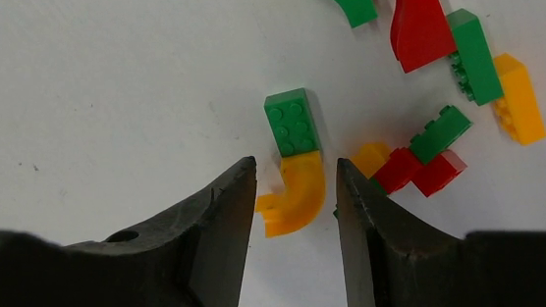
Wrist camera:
I'm curious how long the green studded brick @ column 443, row 130 is. Answer in a sentence.
The estimate for the length of the green studded brick @ column 443, row 130 is 2.3 cm.

Planning a pinch grasp on the green studded brick @ column 443, row 130: how wide is it? Answer in a sentence.
The green studded brick @ column 443, row 130 is roughly 1.1 cm across.

